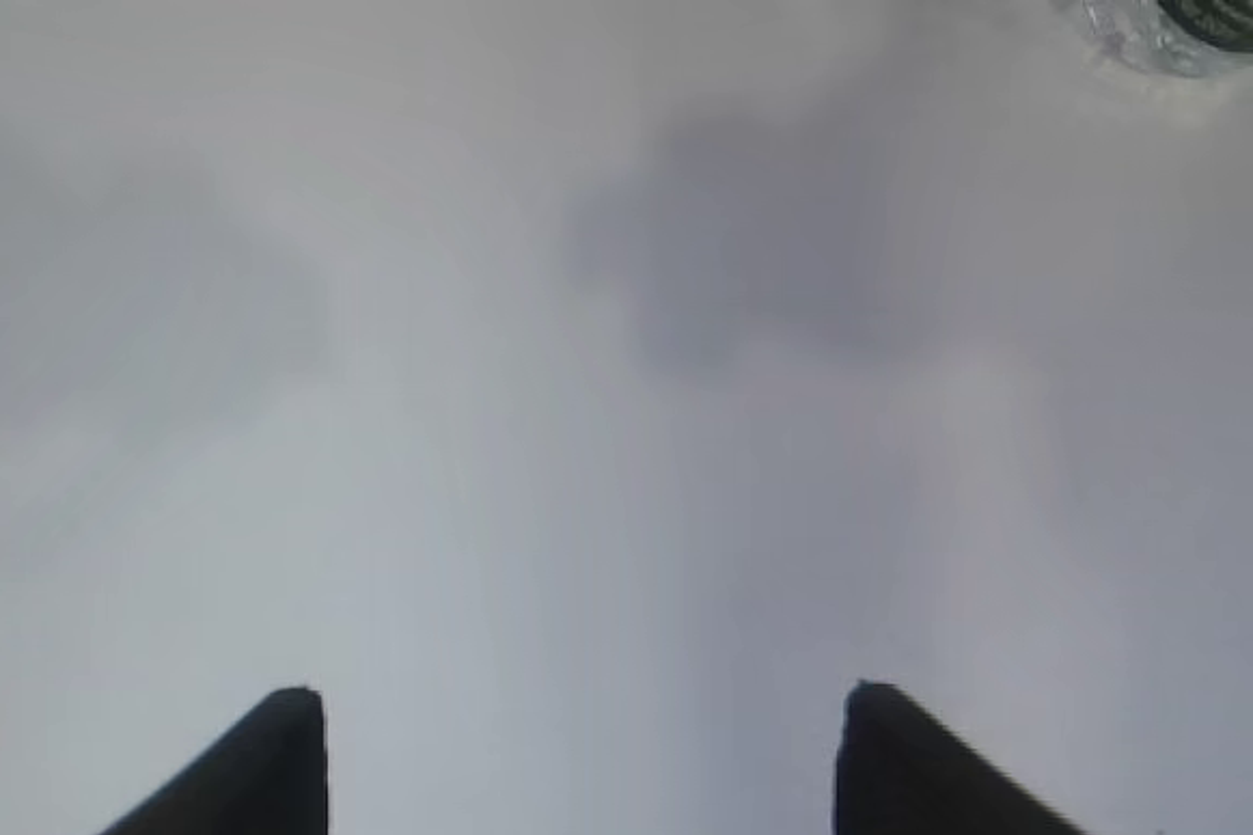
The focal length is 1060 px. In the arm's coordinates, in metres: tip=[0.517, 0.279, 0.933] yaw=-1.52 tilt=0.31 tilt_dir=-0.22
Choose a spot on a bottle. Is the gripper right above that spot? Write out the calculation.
Bottle: pixel (1174, 37)
Going straight down, the gripper lands at: (525, 561)
Offset right in the picture ≈ 0.155 m
Offset up in the picture ≈ 0.129 m
Picture right, in the arm's axes = (cos(yaw), sin(yaw)) = (cos(-1.52), sin(-1.52)) = (0.051, -0.999)
Picture up, in the arm's axes = (-sin(yaw), cos(yaw)) = (0.999, 0.051)
Move = offset right * picture right + offset up * picture up = 0.155 * (0.051, -0.999) + 0.129 * (0.999, 0.051) = (0.137, -0.148) m
Goal = tip + move = (0.517, 0.279) + (0.137, -0.148) = (0.654, 0.131) m
Length of the move = sqrt(0.137^2 + (-0.148)^2) = 0.202 m
Lined up (within 0.02 m)? 0.202 >= 0.02, so no
